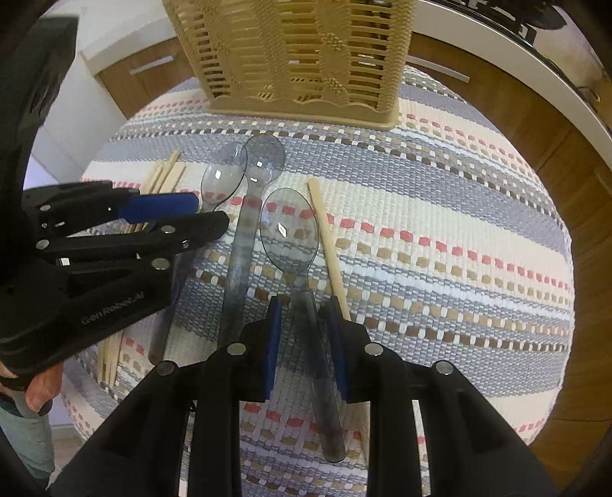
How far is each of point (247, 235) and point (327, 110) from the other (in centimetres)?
12.0

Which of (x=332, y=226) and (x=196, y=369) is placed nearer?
(x=196, y=369)

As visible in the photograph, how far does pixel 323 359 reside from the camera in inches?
4.69

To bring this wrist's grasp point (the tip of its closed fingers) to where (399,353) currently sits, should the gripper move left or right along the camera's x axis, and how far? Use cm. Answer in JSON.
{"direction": "right", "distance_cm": 5.2}

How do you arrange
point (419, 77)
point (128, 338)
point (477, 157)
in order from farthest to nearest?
point (419, 77)
point (477, 157)
point (128, 338)

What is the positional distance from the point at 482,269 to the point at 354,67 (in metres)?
0.164

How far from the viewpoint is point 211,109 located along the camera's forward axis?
0.646ft

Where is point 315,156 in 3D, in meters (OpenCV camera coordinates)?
(0.008, -0.069, 0.166)

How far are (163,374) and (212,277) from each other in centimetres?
8.6

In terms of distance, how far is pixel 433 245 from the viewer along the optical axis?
0.443ft

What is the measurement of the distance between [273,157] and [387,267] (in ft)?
0.376

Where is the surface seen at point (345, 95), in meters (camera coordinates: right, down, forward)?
(0.031, -0.117, 0.149)

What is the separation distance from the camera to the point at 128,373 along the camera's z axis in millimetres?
119

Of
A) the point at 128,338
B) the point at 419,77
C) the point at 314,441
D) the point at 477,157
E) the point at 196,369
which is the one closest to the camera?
the point at 196,369

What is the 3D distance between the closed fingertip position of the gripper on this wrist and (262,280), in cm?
3.3

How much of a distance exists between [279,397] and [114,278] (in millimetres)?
104

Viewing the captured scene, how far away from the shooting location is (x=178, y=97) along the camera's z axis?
22.6cm

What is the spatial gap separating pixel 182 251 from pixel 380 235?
11.4cm

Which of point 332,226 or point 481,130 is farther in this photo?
point 481,130

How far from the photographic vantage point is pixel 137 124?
8.67 inches

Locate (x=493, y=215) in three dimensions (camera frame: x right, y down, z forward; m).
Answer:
(0.147, -0.027, 0.138)

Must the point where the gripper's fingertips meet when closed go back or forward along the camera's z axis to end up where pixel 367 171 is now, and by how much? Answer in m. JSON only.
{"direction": "forward", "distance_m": 0.029}

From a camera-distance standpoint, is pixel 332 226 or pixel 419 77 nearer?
pixel 332 226

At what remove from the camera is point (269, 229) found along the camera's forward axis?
14.8 cm

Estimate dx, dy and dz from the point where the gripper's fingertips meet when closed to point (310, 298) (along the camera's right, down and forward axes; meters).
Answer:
(0.002, -0.009, 0.002)

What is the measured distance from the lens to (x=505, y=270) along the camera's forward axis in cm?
12.3

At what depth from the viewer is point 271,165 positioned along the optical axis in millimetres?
166
